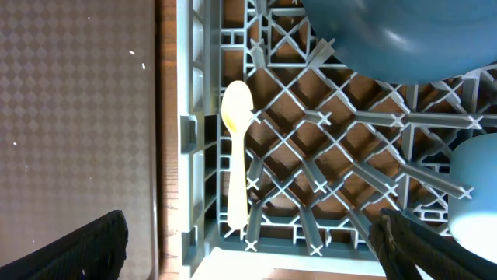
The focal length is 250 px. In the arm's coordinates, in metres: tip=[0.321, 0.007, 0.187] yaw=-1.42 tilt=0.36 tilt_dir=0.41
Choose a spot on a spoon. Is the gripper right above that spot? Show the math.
Spoon: pixel (237, 105)
Going straight down, the gripper lands at: (262, 158)
Offset right in the image ≈ -0.026 m
Offset up in the image ≈ 0.055 m
Image right, in the arm's axes = (cos(yaw), sin(yaw)) = (cos(-1.42), sin(-1.42)) = (0.150, -0.989)
Image up, in the arm's axes = (-sin(yaw), cos(yaw)) = (0.989, 0.150)
Move = offset right · image right + offset up · image up = -0.026 · (0.150, -0.989) + 0.055 · (0.989, 0.150) = (0.050, 0.034) m
New position = tip + move = (0.321, 0.007) + (0.050, 0.034) = (0.371, 0.041) m
Distance to move = √(0.050² + 0.034²) = 0.060 m
Lined up (within 0.02 m)? 0.060 ≥ 0.02, so no
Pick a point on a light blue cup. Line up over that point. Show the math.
Light blue cup: pixel (474, 160)
Going straight down, the gripper lands at: (262, 158)
Offset right in the image ≈ 0.175 m
Offset up in the image ≈ 0.010 m
Image right, in the arm's axes = (cos(yaw), sin(yaw)) = (cos(-1.42), sin(-1.42)) = (0.150, -0.989)
Image up, in the arm's axes = (-sin(yaw), cos(yaw)) = (0.989, 0.150)
Move = offset right · image right + offset up · image up = 0.175 · (0.150, -0.989) + 0.010 · (0.989, 0.150) = (0.036, -0.172) m
New position = tip + move = (0.321, 0.007) + (0.036, -0.172) = (0.357, -0.165) m
Distance to move = √(0.036² + (-0.172)²) = 0.176 m
Lined up before the move (within 0.02 m)? 0.176 ≥ 0.02, so no
